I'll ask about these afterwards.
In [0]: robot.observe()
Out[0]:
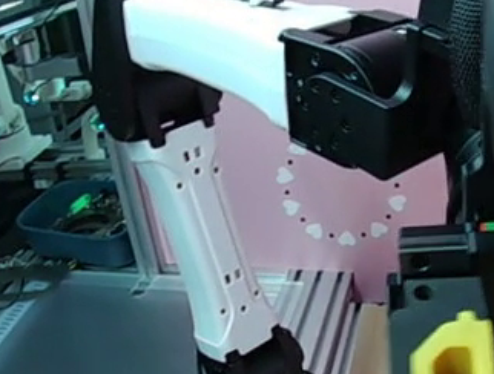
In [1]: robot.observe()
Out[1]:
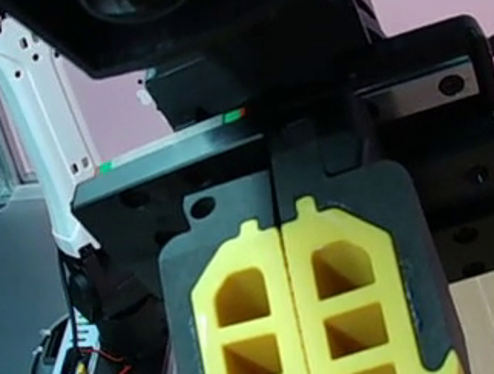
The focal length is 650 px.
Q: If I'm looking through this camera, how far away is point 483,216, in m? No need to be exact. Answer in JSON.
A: {"value_m": 0.14}
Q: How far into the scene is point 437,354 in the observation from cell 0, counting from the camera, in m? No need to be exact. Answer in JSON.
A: {"value_m": 0.15}
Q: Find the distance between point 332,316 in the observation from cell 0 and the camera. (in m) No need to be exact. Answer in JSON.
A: {"value_m": 0.81}
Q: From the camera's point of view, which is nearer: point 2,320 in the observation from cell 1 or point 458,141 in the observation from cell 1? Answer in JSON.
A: {"value": "point 458,141 in the observation from cell 1"}
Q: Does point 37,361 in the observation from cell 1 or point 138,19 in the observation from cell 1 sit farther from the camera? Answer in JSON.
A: {"value": "point 37,361 in the observation from cell 1"}
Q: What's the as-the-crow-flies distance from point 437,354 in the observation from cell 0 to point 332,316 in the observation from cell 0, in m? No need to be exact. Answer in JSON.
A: {"value_m": 0.68}
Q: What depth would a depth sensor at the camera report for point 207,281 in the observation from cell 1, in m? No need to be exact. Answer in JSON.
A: {"value_m": 0.12}
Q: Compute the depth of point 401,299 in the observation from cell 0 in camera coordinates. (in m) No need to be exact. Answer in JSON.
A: {"value_m": 0.17}
